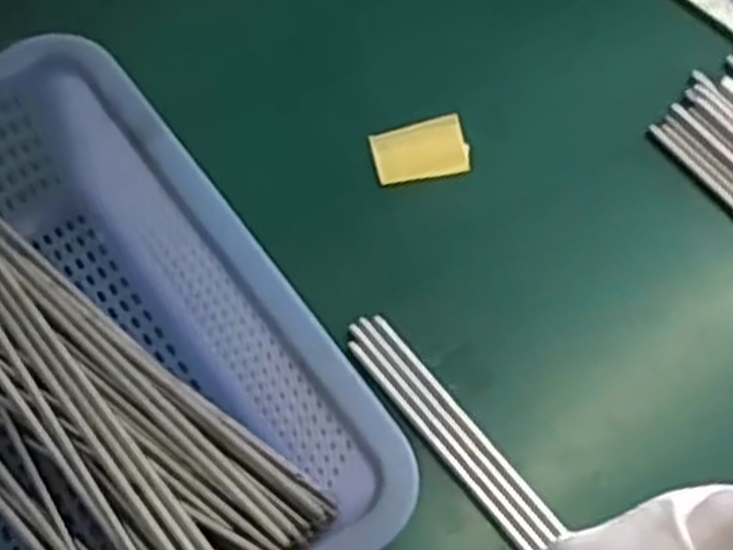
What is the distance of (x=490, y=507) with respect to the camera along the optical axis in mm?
496

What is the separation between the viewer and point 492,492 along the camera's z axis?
19.64 inches

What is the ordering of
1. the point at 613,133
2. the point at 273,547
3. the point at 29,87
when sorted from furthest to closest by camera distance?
1. the point at 613,133
2. the point at 29,87
3. the point at 273,547

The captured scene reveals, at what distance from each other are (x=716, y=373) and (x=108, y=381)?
0.309 m

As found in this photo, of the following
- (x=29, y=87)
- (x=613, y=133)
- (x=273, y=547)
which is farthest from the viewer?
(x=613, y=133)

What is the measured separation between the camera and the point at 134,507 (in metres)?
0.452

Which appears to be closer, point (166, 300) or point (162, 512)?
point (162, 512)

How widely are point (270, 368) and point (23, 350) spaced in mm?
122

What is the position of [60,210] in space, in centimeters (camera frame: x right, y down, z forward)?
(-16.9, -3.6, 54.7)

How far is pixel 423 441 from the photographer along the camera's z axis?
1.651 feet

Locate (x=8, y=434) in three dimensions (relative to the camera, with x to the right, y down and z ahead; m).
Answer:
(-0.176, 0.078, 0.478)

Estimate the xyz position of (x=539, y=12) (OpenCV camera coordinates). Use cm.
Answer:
(9.8, -15.1, 60.9)

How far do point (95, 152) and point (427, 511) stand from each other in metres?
0.250

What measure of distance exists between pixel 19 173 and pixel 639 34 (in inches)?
14.20

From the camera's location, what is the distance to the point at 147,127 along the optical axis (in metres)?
0.479

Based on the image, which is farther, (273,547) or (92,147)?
(92,147)

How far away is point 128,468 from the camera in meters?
0.460

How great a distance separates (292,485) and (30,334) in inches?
5.91

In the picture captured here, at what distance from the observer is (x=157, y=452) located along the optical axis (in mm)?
465

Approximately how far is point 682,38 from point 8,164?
0.387 meters

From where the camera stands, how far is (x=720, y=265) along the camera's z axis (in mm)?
560

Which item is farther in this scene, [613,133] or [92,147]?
[613,133]

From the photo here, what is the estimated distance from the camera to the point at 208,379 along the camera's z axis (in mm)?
519
